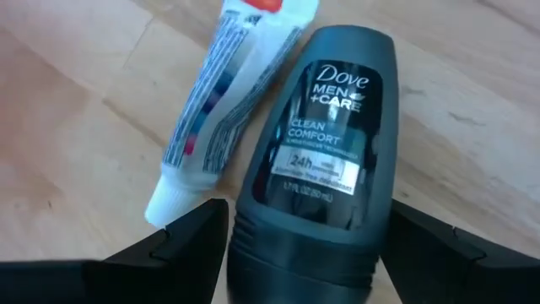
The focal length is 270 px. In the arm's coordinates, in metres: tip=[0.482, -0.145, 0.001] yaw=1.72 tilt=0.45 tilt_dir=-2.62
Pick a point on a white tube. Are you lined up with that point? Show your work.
White tube: at (229, 101)
Spot straight below the gripper: (297, 202)
Error right in the image: about -0.022 m
Error up in the image: about 0.037 m
Image right, in the arm's axes = (cos(yaw), sin(yaw)) = (cos(1.72), sin(1.72)) = (-0.149, 0.989)
Image up, in the arm's axes = (-sin(yaw), cos(yaw)) = (-0.989, -0.149)
Move = error right * image right + error up * image up = -0.022 * (-0.149, 0.989) + 0.037 * (-0.989, -0.149) = (-0.033, -0.027) m
Goal = tip + move = (0.482, -0.145) + (-0.033, -0.027) = (0.449, -0.172) m
Distance to move = sqrt((-0.033)^2 + (-0.027)^2) = 0.043 m
Lined up (within 0.02 m)? 0.043 >= 0.02, so no
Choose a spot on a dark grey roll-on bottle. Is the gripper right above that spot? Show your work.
Dark grey roll-on bottle: at (325, 152)
Spot straight below the gripper: (297, 202)
Error right in the image: about 0.011 m
Error up in the image: about 0.018 m
Image right, in the arm's axes = (cos(yaw), sin(yaw)) = (cos(1.72), sin(1.72)) = (-0.149, 0.989)
Image up, in the arm's axes = (-sin(yaw), cos(yaw)) = (-0.989, -0.149)
Move = error right * image right + error up * image up = 0.011 * (-0.149, 0.989) + 0.018 * (-0.989, -0.149) = (-0.019, 0.008) m
Goal = tip + move = (0.482, -0.145) + (-0.019, 0.008) = (0.463, -0.137) m
Distance to move = sqrt((-0.019)^2 + 0.008^2) = 0.021 m
Lined up (within 0.02 m)? 0.021 >= 0.02, so no
